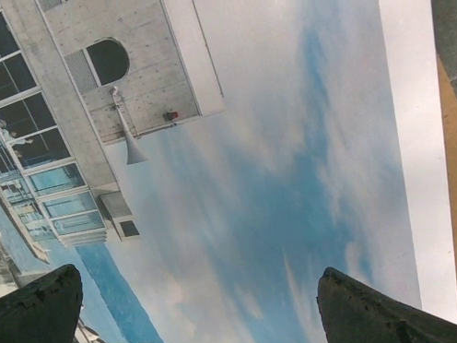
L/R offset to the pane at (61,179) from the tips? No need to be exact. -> left by 0.07m
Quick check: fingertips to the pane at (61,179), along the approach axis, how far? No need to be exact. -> 0.07m
